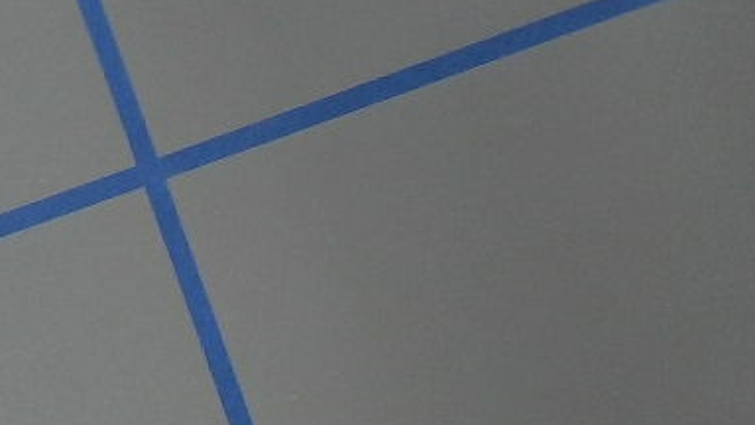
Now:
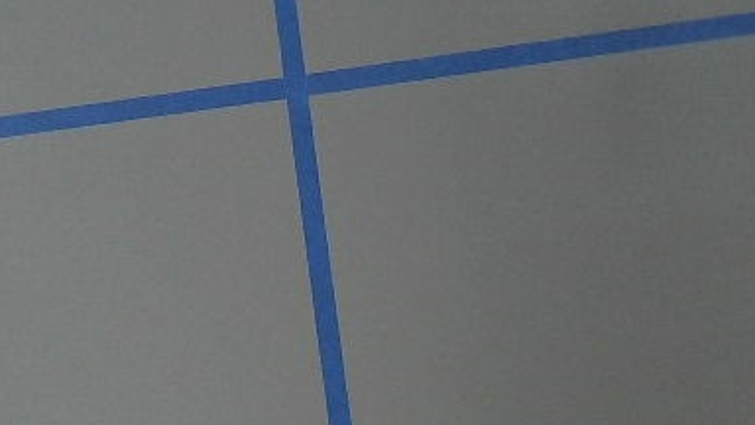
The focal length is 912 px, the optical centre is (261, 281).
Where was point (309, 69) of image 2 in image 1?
[161, 152]
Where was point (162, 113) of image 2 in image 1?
[21, 227]
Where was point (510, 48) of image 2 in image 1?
[358, 87]
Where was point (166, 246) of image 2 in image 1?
[54, 362]
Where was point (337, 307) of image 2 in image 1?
[239, 388]
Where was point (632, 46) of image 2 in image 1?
[482, 59]
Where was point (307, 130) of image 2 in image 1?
[171, 215]
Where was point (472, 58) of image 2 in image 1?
[323, 105]
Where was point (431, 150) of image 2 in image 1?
[301, 209]
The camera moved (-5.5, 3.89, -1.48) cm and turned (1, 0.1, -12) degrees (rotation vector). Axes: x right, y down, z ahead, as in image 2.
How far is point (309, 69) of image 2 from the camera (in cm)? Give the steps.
Same point in image 1: (161, 152)
Lens distortion: small
With the camera's turn undone = (161, 152) rotated by (-1, -0.1, 12) degrees = (187, 150)
Parallax in x = 187 - 309 = -122 px
Pixels from centre = 187 - 261 = -74 px
Depth = (focal length * move right - pixels from centre * move ahead) / parallax = (912 * (-5.5) - (-74) * (-1.48)) / (-122) = (-5016 - 109.52) / (-122) = -5125.52 / (-122) = 42.0 cm
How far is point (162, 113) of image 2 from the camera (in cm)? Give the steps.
Same point in image 1: (21, 227)
Lens distortion: small
With the camera's turn undone = (21, 227) rotated by (-1, -0.1, 12) degrees = (34, 194)
Parallax in x = 34 - 162 = -128 px
Pixels from centre = 34 - 261 = -227 px
Depth = (focal length * move right - pixels from centre * move ahead) / parallax = (912 * (-5.5) - (-227) * (-1.48)) / (-128) = (-5016 - 335.96) / (-128) = -5351.96 / (-128) = 41.8 cm
